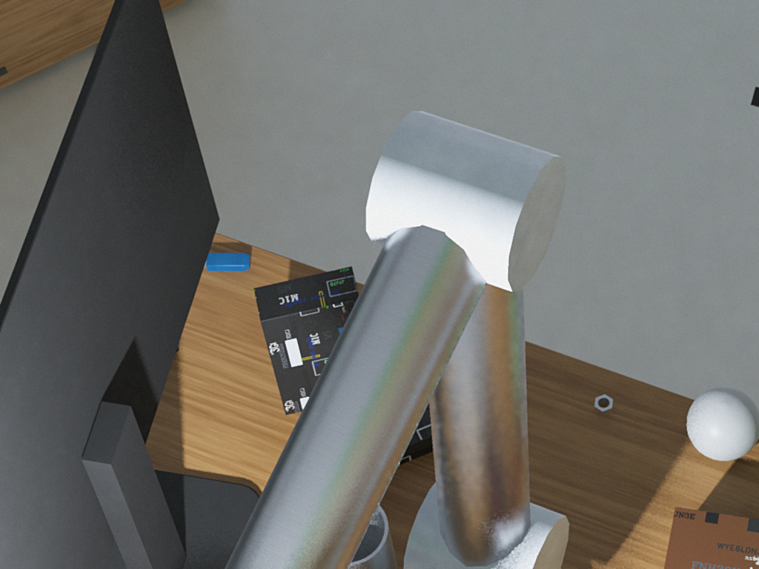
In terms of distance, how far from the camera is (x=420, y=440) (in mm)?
2298

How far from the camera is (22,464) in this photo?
6.242 ft

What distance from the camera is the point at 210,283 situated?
8.042 ft

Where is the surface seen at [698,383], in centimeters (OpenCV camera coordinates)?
(41.2, 12.8, 326.7)

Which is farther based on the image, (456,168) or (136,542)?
(136,542)

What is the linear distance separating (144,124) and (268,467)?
1.346 feet

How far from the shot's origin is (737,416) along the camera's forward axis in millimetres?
2237

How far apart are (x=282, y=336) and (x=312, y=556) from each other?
57.1 centimetres

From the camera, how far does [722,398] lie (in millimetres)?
2245

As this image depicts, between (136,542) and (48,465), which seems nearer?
(48,465)

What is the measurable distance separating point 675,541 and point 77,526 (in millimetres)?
517

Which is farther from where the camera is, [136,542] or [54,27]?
[54,27]

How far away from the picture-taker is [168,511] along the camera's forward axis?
86.69 inches

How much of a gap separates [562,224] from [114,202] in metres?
1.476

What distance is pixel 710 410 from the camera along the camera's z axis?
2.243m

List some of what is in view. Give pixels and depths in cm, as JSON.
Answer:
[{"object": "box", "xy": [304, 328], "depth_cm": 224.6}, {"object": "nut", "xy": [602, 400], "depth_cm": 232.9}]

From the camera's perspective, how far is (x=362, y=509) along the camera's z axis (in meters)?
1.713

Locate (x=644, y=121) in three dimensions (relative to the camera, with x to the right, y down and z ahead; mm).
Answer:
(367, -227, 3505)
